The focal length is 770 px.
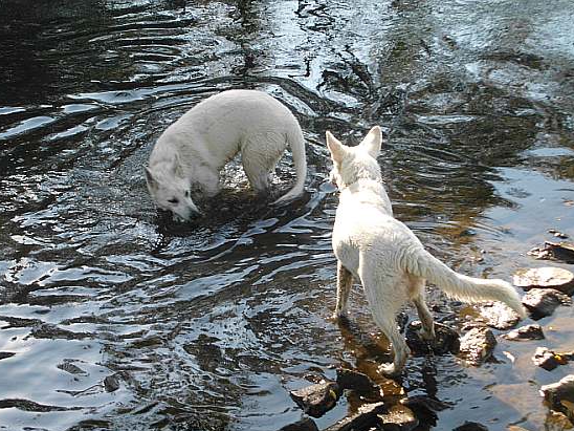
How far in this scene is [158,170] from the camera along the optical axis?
7812 mm

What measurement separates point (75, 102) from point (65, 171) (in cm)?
218

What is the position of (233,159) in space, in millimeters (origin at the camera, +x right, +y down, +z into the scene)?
(-598, -615, 8526)

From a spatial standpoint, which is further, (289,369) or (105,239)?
(105,239)

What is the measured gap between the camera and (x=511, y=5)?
535 inches

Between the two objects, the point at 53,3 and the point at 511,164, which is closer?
the point at 511,164

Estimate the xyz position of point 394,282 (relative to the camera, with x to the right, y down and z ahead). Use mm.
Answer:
(699, 436, 5005)

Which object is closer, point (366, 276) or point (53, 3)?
point (366, 276)

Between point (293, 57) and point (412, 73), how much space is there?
1.96 meters

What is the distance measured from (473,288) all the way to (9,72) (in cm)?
918

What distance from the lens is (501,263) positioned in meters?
6.54

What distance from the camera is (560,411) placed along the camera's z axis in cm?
481

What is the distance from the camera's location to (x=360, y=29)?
12.9 metres

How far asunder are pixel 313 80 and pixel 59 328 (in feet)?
19.9

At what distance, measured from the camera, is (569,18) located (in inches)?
505

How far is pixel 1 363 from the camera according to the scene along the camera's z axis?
5.66 meters

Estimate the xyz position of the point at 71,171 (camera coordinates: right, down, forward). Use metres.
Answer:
(-2.42, -0.49, 8.66)

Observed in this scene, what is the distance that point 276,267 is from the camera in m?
6.80

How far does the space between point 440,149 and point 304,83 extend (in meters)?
2.75

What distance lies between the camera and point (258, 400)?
5203mm

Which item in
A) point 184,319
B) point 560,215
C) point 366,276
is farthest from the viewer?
point 560,215

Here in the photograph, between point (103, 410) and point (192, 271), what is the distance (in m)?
1.96

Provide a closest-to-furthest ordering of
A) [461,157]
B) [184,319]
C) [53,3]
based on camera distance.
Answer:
1. [184,319]
2. [461,157]
3. [53,3]
